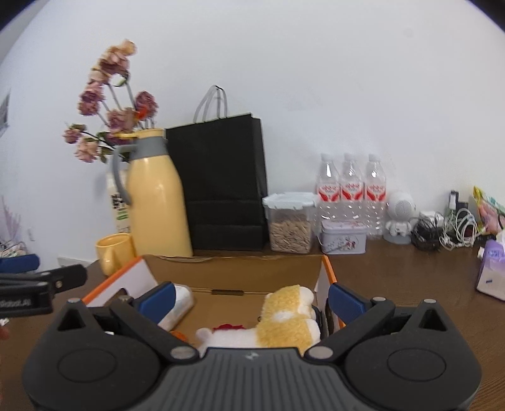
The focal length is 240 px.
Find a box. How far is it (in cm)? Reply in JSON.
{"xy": [339, 237], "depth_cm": 50.6}
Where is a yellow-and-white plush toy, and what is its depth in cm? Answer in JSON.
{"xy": [288, 323], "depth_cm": 19.0}
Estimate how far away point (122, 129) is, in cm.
47.7
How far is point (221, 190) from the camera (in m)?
0.566
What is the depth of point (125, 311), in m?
0.075
